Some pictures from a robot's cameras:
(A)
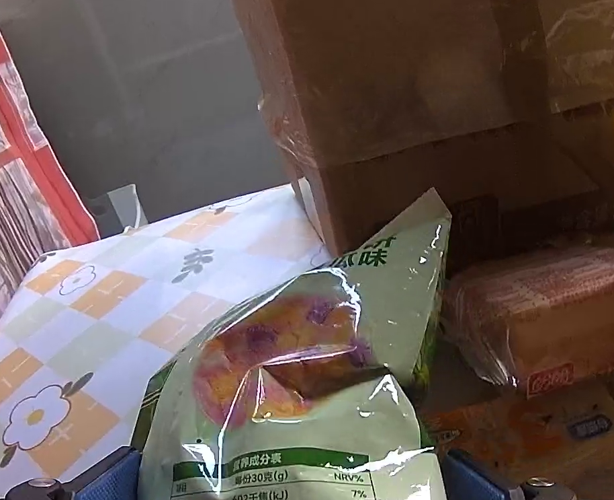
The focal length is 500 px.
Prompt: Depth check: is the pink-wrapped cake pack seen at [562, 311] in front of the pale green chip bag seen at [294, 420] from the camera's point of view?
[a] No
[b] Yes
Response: [a]

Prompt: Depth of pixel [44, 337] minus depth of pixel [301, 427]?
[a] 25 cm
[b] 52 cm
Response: [a]

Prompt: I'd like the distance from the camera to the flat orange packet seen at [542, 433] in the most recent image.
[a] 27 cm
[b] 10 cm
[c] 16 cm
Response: [c]

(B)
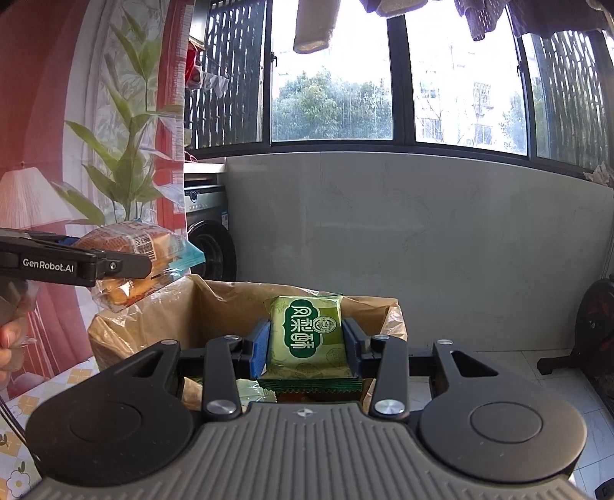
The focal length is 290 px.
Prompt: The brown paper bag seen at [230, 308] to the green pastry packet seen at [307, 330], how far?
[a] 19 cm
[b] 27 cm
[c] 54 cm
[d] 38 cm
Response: [b]

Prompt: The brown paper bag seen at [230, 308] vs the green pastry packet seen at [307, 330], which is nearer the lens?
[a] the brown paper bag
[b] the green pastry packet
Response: [b]

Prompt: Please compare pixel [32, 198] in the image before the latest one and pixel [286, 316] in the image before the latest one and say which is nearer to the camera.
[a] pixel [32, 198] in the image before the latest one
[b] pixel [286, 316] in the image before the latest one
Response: [b]

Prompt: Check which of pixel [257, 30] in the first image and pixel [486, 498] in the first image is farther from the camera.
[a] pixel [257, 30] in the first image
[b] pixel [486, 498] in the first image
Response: [a]

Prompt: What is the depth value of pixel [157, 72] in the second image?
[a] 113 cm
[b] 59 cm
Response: [b]

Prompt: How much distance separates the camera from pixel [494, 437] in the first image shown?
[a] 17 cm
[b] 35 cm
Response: [a]

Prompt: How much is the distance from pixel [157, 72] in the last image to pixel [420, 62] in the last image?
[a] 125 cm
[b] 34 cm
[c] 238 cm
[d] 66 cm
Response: [a]

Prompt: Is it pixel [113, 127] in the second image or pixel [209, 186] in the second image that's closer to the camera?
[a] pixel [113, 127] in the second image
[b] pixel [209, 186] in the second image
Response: [a]

